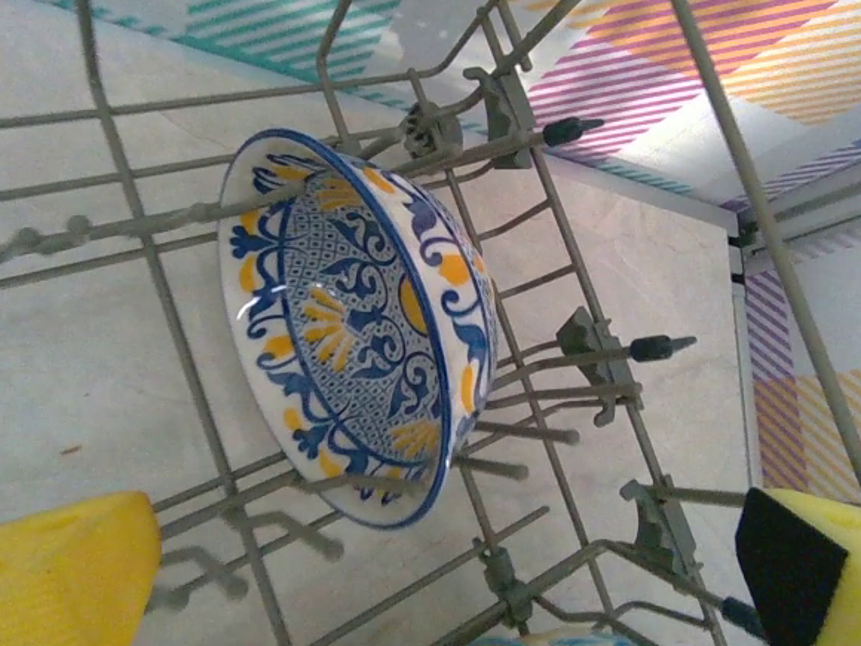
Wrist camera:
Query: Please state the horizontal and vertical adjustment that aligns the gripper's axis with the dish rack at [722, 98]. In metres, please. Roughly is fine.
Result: 0.08 m to the right / 0.05 m up
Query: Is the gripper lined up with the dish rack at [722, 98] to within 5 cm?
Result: no
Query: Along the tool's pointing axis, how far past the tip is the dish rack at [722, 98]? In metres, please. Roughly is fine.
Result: 0.11 m
